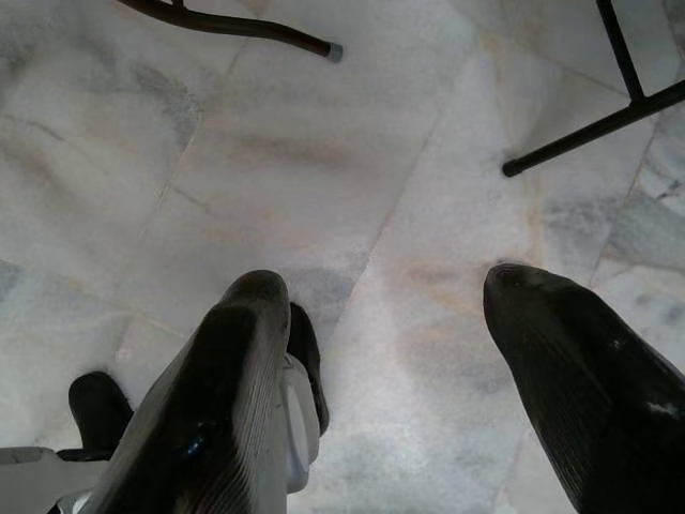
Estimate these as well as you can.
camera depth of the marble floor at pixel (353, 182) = 65.5 centimeters.
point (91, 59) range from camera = 65.9 centimeters.
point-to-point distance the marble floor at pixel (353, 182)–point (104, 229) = 38.0 centimeters.
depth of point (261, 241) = 64.5 centimeters.
